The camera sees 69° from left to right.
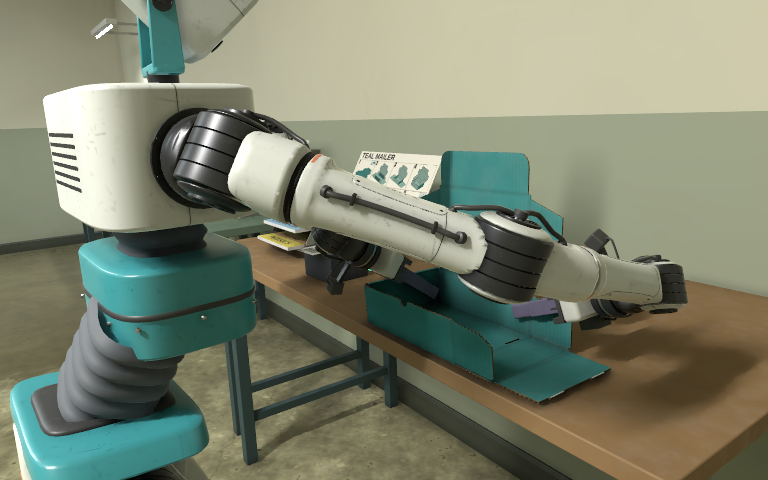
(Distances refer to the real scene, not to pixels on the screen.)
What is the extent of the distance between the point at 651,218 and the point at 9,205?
569.1 centimetres

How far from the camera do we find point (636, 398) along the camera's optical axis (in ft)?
2.479

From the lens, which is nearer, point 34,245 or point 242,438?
point 242,438

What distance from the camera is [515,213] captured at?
1.889 feet

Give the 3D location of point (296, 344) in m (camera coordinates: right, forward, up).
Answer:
(-0.461, 2.929, -0.551)

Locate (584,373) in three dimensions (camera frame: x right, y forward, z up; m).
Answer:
(0.294, 0.814, -0.196)

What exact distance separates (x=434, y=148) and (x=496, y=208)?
4.490 ft

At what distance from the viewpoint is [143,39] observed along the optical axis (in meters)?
0.785

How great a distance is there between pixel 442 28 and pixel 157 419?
1.483 meters

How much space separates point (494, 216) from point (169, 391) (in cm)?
53.7

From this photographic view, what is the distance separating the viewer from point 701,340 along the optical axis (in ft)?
3.062

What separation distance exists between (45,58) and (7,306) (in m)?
2.678

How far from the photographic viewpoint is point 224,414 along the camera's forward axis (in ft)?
7.407

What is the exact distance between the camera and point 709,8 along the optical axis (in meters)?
1.145

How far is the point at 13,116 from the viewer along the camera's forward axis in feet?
16.780

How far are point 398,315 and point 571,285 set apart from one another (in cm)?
42.3

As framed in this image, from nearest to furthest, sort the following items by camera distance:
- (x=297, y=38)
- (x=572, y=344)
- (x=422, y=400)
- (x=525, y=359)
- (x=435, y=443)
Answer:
(x=525, y=359) < (x=572, y=344) < (x=435, y=443) < (x=422, y=400) < (x=297, y=38)

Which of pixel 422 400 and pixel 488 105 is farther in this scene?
pixel 422 400

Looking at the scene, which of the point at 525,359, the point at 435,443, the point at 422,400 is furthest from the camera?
the point at 422,400

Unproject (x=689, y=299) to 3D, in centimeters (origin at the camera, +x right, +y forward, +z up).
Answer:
(62.2, 113.1, -12.1)

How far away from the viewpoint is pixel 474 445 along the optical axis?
1961 millimetres

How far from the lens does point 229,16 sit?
2.509ft

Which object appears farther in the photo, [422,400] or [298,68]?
[298,68]
